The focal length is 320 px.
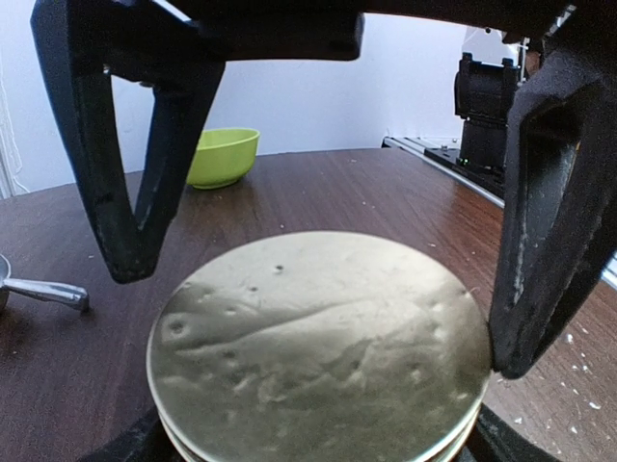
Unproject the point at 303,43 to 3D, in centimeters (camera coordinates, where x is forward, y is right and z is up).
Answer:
(8.2, -0.4, 5.7)

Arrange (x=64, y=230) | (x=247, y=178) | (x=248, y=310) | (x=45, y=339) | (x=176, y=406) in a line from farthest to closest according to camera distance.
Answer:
1. (x=247, y=178)
2. (x=64, y=230)
3. (x=45, y=339)
4. (x=248, y=310)
5. (x=176, y=406)

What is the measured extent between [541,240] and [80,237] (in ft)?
1.055

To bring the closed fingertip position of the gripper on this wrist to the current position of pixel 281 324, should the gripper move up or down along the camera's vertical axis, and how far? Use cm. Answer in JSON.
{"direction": "up", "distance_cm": 3.4}

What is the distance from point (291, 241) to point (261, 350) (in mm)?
40

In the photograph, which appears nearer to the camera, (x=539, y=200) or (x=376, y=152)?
(x=539, y=200)

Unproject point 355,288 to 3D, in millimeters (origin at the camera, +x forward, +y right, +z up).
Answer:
(81, 10, -12)

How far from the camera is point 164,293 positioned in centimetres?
17.8

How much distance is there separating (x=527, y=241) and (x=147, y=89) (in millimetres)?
523

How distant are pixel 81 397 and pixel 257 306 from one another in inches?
4.49

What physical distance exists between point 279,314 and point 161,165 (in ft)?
0.174

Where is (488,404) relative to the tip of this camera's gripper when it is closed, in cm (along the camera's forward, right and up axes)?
(2.1, 7.3, -1.8)

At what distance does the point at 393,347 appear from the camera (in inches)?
2.57

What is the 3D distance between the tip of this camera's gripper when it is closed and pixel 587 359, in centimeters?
15.0

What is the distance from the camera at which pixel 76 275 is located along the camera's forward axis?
191 millimetres

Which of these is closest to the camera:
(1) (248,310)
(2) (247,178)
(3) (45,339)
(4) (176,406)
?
(4) (176,406)

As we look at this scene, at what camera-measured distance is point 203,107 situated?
0.093m

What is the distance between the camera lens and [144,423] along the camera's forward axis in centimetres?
6.6

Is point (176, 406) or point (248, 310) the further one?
point (248, 310)

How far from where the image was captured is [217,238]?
0.789ft

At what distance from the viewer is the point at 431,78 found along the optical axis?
20.34 inches

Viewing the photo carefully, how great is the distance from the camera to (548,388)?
115mm

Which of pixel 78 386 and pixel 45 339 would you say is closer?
pixel 78 386

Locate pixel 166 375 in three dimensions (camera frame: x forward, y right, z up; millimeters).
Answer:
(58, -31, -28)

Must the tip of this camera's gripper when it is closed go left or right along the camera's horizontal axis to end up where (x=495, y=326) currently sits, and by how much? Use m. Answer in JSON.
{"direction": "right", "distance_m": 0.040}

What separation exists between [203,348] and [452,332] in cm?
5.6

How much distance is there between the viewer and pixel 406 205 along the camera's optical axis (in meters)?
0.297
